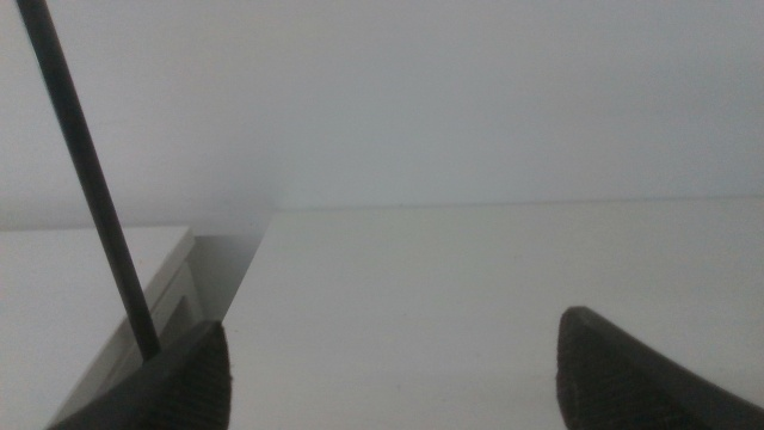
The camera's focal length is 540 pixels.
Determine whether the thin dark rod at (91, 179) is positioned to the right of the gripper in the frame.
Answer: nope
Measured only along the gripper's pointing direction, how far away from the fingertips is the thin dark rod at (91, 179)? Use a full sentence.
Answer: The along-axis distance from the fingertips to the thin dark rod at (91, 179) works out to 301 mm.
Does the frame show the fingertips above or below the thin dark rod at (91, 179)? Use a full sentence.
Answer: The fingertips appear below the thin dark rod at (91, 179) in the frame.
